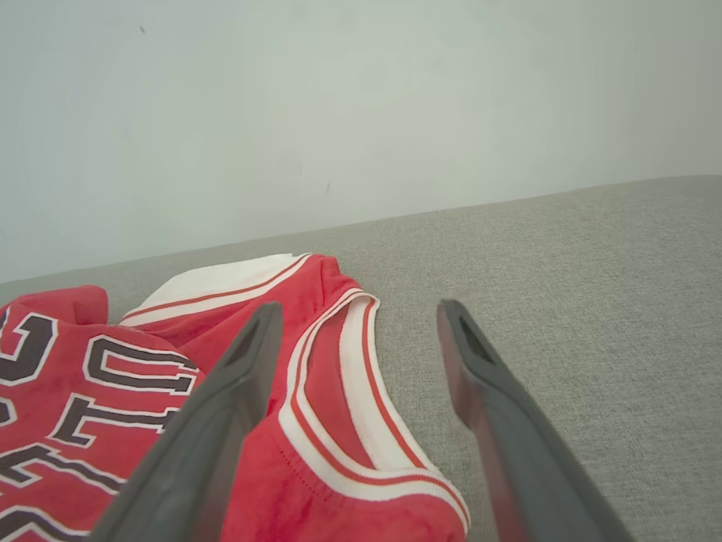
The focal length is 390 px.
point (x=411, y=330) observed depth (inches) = 9
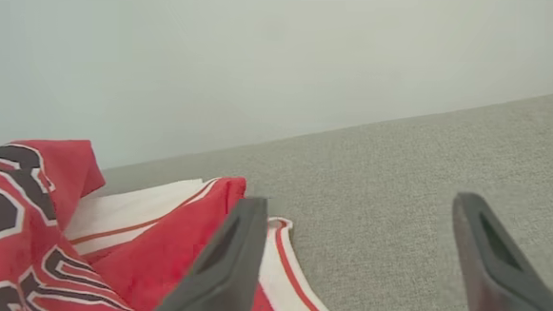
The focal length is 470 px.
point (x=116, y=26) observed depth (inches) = 24
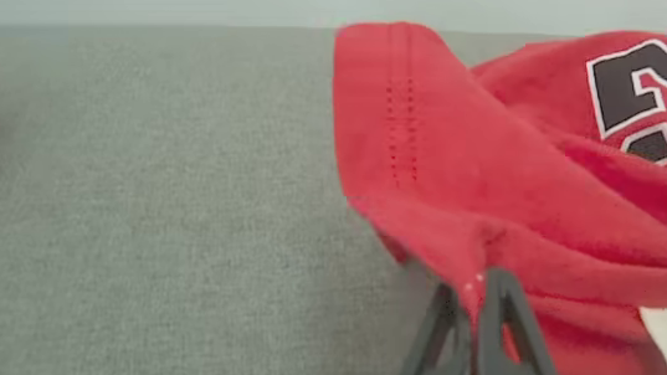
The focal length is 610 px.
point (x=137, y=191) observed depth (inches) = 11
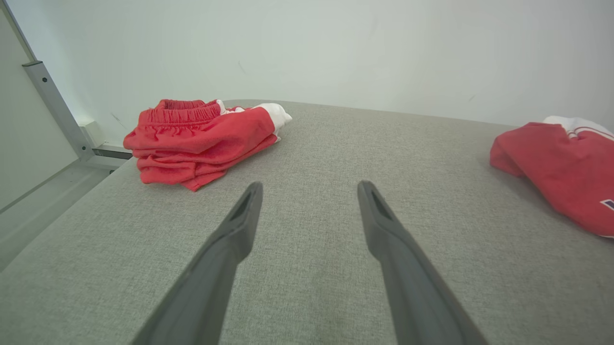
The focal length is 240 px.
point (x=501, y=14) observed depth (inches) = 18
